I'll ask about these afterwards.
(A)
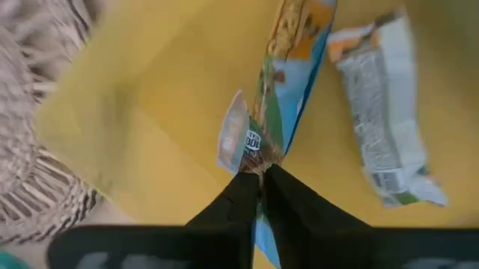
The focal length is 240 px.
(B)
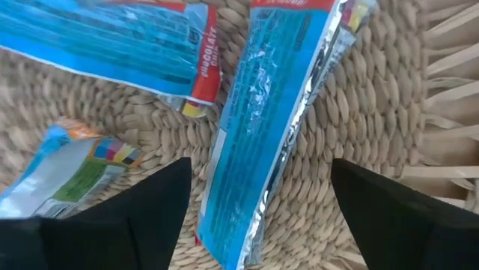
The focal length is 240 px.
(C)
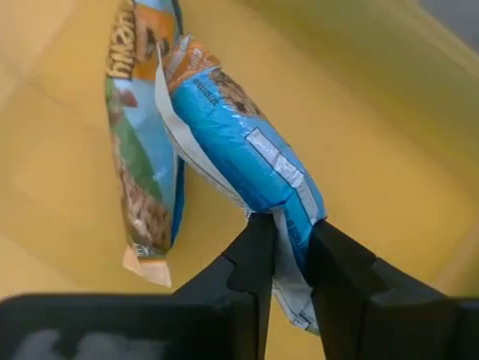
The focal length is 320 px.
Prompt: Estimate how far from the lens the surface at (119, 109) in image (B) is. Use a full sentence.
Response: The range from the camera to the surface at (119, 109) in image (B) is 11.2 cm.

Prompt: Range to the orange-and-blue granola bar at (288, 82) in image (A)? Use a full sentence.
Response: The range from the camera to the orange-and-blue granola bar at (288, 82) in image (A) is 12.0 cm.

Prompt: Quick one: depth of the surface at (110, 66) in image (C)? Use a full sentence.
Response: From the lens, the surface at (110, 66) in image (C) is about 13.5 cm away.

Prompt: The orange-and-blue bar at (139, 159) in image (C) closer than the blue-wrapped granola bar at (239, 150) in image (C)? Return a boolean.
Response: false

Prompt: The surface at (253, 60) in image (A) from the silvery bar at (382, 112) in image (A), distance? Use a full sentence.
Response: The distance separating the surface at (253, 60) in image (A) and the silvery bar at (382, 112) in image (A) is roughly 8.0 cm.

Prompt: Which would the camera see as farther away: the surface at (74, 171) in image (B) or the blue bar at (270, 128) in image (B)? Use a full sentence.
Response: Between the surface at (74, 171) in image (B) and the blue bar at (270, 128) in image (B), the object deeper in the scene is the surface at (74, 171) in image (B).

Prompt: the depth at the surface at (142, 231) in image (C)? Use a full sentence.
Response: The range from the camera to the surface at (142, 231) in image (C) is 13.6 cm.

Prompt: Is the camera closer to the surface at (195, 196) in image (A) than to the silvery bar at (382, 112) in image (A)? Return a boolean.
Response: false

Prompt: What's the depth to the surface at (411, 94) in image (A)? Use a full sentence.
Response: The distance from the camera to the surface at (411, 94) in image (A) is 13.3 cm.

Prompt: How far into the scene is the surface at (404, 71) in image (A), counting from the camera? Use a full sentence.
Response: The range from the camera to the surface at (404, 71) in image (A) is 12.7 cm.

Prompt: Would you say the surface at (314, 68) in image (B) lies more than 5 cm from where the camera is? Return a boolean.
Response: true

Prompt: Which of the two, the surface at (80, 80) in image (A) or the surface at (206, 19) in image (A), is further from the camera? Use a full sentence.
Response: Between the surface at (80, 80) in image (A) and the surface at (206, 19) in image (A), the one lying at greater depth is the surface at (80, 80) in image (A).

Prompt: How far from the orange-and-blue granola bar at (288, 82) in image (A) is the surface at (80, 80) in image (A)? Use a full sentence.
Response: Between the surface at (80, 80) in image (A) and the orange-and-blue granola bar at (288, 82) in image (A), the distance is 13.7 cm.

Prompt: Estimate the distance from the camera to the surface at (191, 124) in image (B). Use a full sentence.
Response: From the lens, the surface at (191, 124) in image (B) is about 11.1 cm away.

